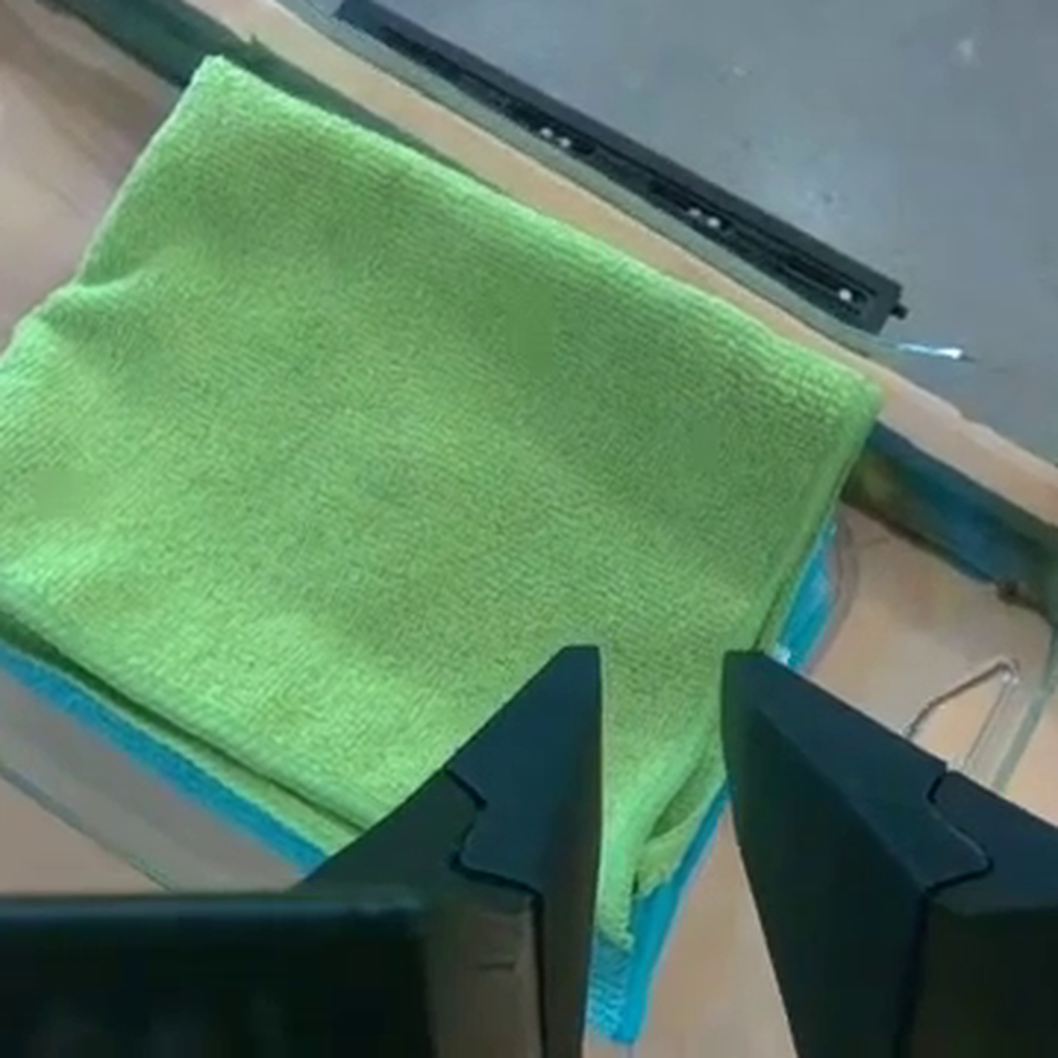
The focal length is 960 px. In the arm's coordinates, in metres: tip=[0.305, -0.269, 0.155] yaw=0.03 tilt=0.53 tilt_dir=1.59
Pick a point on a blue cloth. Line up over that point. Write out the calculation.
Blue cloth: at (621, 974)
Where the gripper would land: (635, 689)
Offset right in the picture ≈ -0.004 m
Offset up in the picture ≈ -0.061 m
Picture right, in the arm's axes = (cos(yaw), sin(yaw)) = (cos(0.03), sin(0.03)) = (1.000, 0.030)
Picture up, in the arm's axes = (-sin(yaw), cos(yaw)) = (-0.030, 1.000)
Move = offset right · picture right + offset up · picture up = -0.004 · (1.000, 0.030) + (-0.061) · (-0.030, 1.000) = (-0.002, -0.061) m
Target = tip + move = (0.305, -0.269) + (-0.002, -0.061) = (0.303, -0.330) m
Length of the move = √((-0.002)² + (-0.061)²) = 0.061 m
Lined up before the move (within 0.02 m)? 0.061 ≥ 0.02, so no
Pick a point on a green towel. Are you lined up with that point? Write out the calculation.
Green towel: at (374, 451)
Where the gripper would land: (635, 689)
Offset right in the picture ≈ -0.063 m
Offset up in the picture ≈ 0.057 m
Picture right, in the arm's axes = (cos(yaw), sin(yaw)) = (cos(0.03), sin(0.03)) = (1.000, 0.030)
Picture up, in the arm's axes = (-sin(yaw), cos(yaw)) = (-0.030, 1.000)
Move = offset right · picture right + offset up · picture up = -0.063 · (1.000, 0.030) + 0.057 · (-0.030, 1.000) = (-0.065, 0.055) m
Target = tip + move = (0.305, -0.269) + (-0.065, 0.055) = (0.240, -0.214) m
Length of the move = √((-0.065)² + 0.055²) = 0.085 m
Lined up (within 0.02 m)? 0.085 ≥ 0.02, so no
